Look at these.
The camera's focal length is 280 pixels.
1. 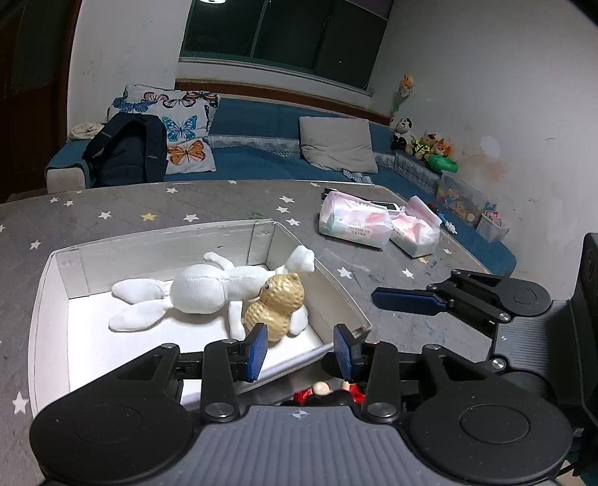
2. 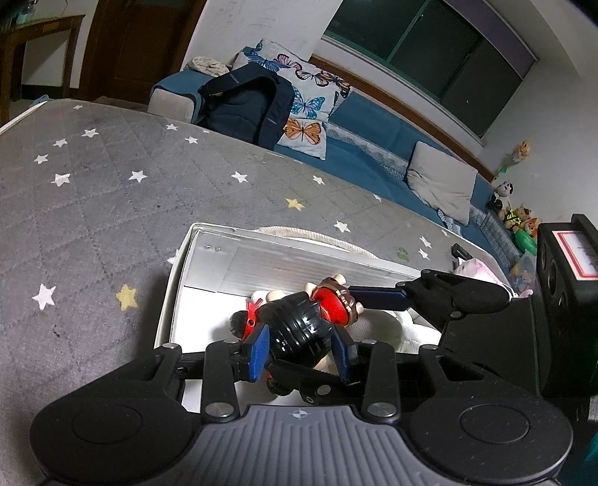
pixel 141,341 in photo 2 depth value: 17.4 cm
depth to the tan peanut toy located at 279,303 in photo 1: 25.6 cm
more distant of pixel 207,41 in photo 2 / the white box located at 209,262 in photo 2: pixel 207,41 in photo 2
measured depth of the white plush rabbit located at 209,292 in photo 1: 26.1 cm
